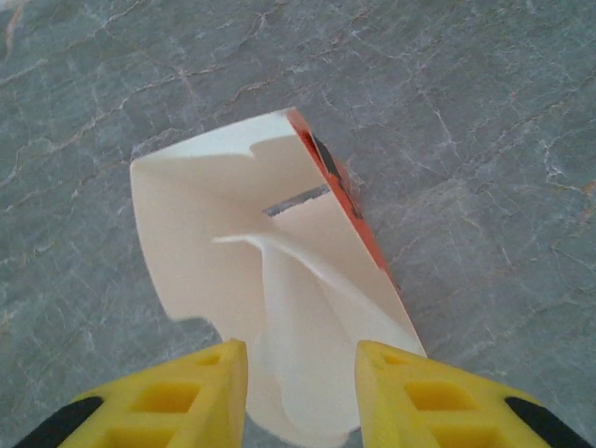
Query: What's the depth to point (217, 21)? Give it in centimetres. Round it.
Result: ~26 cm
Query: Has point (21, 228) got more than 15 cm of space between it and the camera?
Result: yes
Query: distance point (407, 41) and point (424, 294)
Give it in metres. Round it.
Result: ~0.16 m
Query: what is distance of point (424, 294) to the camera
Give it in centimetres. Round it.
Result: ~21 cm
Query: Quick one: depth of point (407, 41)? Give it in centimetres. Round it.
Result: ~24 cm
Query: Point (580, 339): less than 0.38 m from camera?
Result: yes
